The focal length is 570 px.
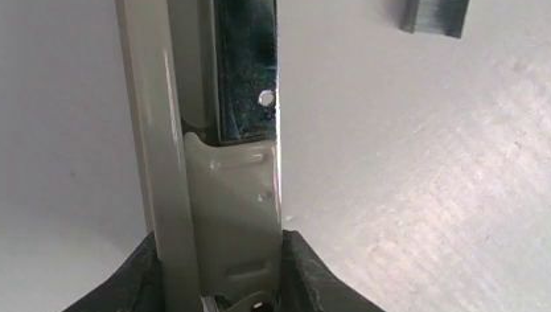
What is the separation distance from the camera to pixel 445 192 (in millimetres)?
162

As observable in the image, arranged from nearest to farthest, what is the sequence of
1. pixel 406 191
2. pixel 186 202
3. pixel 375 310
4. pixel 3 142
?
pixel 375 310, pixel 186 202, pixel 3 142, pixel 406 191

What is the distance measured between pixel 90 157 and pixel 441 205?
97 mm

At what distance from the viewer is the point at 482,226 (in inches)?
6.59

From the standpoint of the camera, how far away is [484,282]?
17.3 centimetres

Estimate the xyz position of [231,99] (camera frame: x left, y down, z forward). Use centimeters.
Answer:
(0.9, -1.1, 11.7)

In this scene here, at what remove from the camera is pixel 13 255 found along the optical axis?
14.8cm

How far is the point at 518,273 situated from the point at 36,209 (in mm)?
140

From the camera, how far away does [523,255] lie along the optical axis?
17.3 centimetres

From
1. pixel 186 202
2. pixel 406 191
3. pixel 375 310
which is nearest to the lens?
pixel 375 310

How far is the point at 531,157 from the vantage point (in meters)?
0.163

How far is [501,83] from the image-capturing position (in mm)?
155

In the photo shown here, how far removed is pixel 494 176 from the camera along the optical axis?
163 millimetres

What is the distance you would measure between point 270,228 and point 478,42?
2.90 inches

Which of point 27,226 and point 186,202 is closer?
point 186,202

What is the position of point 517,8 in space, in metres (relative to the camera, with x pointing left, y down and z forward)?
(-0.061, -0.037, 0.150)

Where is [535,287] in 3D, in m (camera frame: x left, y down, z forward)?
(-0.078, 0.040, 0.177)

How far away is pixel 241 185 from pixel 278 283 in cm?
2.5

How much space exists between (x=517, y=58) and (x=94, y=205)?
0.117 metres

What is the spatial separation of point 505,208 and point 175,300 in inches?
3.95

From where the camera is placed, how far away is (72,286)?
15.3cm

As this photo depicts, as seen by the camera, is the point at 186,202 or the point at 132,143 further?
the point at 132,143

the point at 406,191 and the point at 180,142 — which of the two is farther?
the point at 406,191
